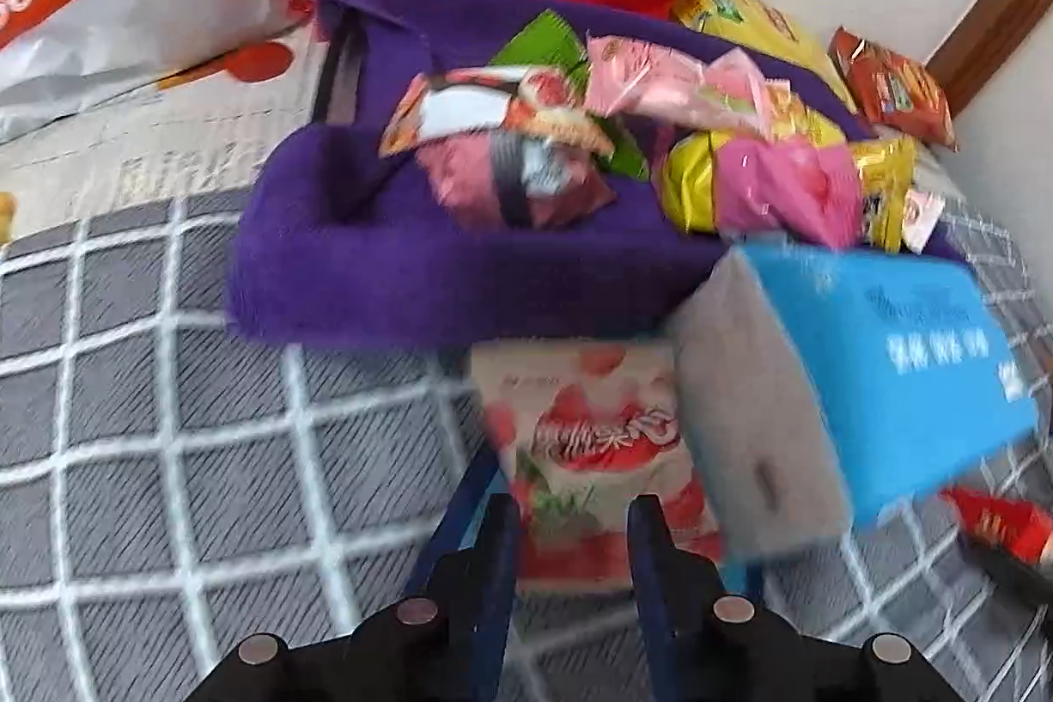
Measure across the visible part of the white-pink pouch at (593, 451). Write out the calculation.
True size ≈ 7.4 cm
Opposite edges: (565, 341), (626, 578)
Size in pixels = sqrt((626 - 565)^2 + (578 - 341)^2) = 245 px
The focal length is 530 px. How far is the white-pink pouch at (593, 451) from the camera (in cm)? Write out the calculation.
Depth = focal length * true size / size in pixels = 530 * 7.4 / 245 = 16.0 cm
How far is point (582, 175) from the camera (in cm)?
15.6
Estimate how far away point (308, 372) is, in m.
0.14
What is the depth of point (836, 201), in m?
0.17
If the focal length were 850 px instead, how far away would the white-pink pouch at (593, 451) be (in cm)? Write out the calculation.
Depth = focal length * true size / size in pixels = 850 * 7.4 / 245 = 25.7 cm
